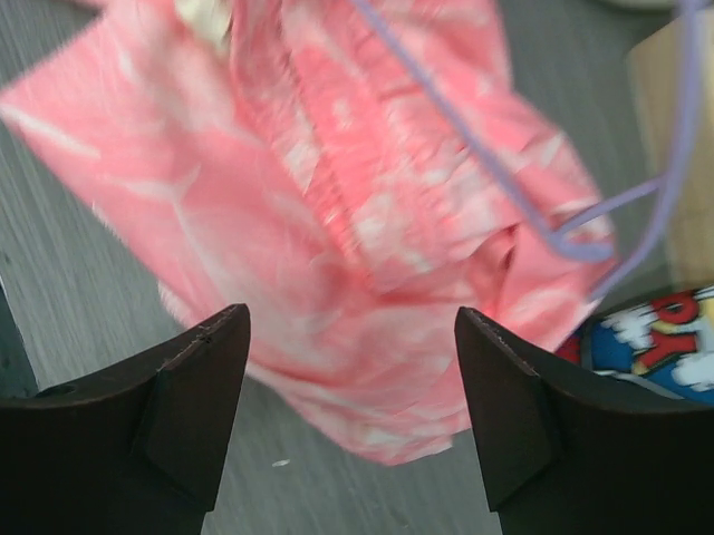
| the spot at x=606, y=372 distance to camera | 258 mm |
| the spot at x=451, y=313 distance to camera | 222 mm |
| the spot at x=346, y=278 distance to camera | 230 mm |
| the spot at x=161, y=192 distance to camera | 202 mm |
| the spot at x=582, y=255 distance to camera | 225 mm |
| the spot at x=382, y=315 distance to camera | 214 mm |
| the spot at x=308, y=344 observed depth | 217 mm |
